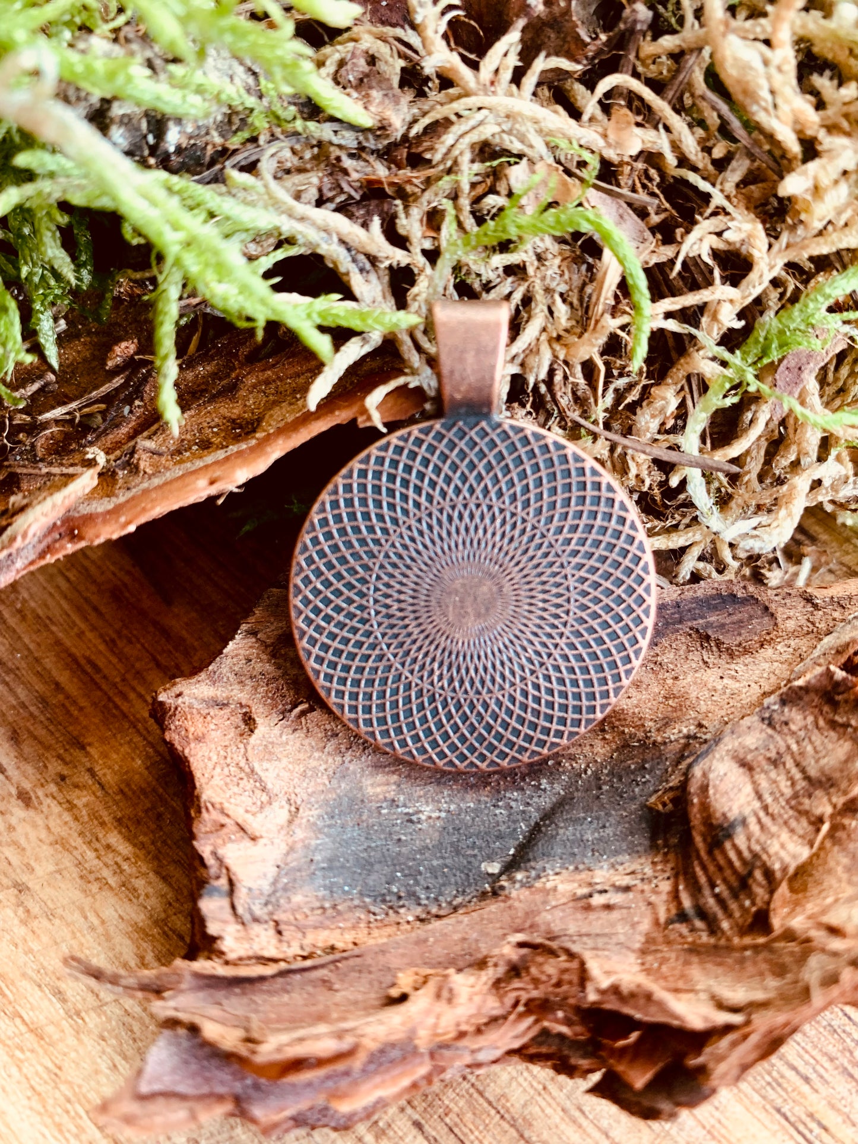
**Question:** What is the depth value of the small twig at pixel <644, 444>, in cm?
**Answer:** Approximately 11.3 centimetres.

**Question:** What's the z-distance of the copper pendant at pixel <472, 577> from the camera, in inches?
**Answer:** Approximately 4.2 inches.

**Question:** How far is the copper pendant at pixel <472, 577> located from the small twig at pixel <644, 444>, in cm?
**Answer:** Approximately 1.9 centimetres.

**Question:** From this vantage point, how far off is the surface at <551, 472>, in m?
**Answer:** Approximately 0.106 metres.

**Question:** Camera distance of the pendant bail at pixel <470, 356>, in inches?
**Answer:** Approximately 4.0 inches.

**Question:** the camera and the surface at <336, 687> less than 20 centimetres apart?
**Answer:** Yes.

